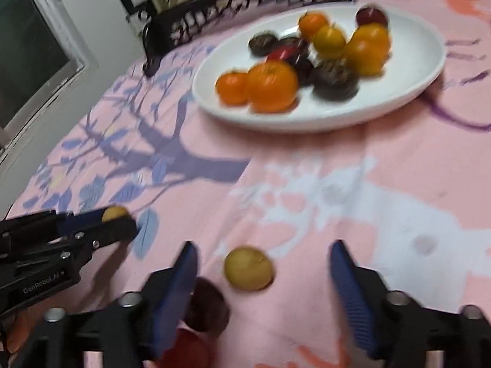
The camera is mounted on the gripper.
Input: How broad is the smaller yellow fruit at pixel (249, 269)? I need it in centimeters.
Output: 2.8
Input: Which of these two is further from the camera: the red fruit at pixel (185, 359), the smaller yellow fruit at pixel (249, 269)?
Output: smaller yellow fruit
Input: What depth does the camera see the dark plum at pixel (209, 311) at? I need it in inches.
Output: 4.8
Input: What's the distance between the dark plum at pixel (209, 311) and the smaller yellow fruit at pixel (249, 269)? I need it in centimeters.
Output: 3.1
